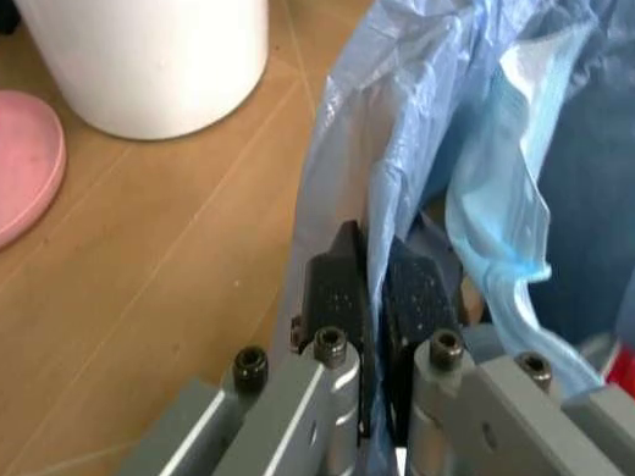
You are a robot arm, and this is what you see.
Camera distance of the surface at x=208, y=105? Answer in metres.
about 0.563 m
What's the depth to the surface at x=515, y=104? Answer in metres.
about 0.158 m
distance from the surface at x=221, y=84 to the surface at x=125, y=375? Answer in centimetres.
about 31.0 cm
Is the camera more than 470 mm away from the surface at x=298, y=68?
yes
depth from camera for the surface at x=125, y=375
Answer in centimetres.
about 43.7 cm
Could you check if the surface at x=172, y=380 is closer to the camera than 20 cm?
no
